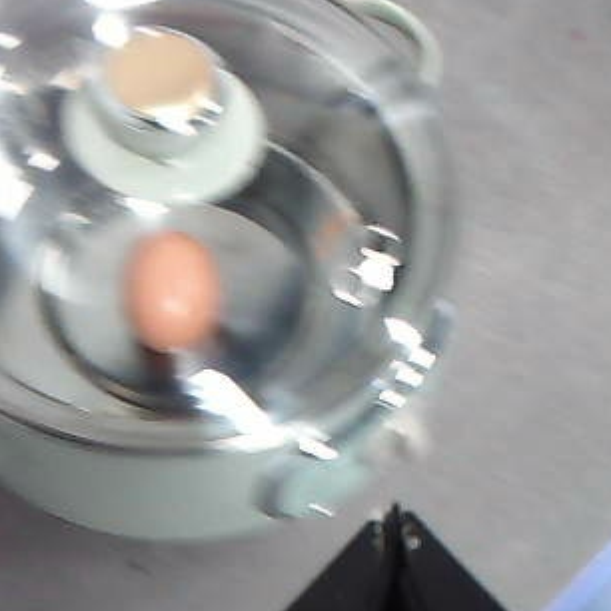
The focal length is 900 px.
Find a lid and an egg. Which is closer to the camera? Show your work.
Lid: pixel (150, 148), depth ≈ 32.3 cm
Egg: pixel (172, 278), depth ≈ 42.4 cm
Depths: 32.3 < 42.4
Closer: lid
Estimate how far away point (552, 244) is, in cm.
56.4
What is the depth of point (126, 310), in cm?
44.7
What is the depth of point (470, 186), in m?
0.570
